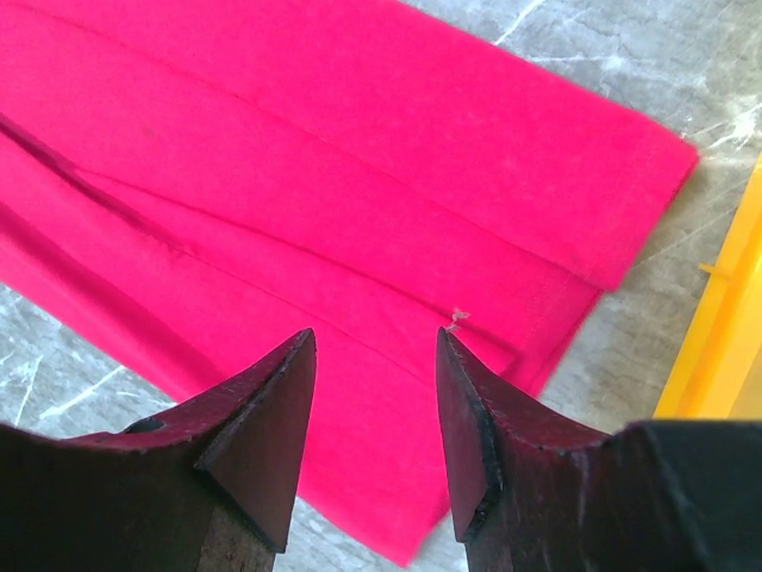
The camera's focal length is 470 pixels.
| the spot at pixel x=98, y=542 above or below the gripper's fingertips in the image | below |
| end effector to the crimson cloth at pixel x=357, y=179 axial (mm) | 111 |
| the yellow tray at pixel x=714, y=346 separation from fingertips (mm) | 120 |
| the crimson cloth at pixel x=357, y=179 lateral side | left |
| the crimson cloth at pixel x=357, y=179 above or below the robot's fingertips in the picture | above |
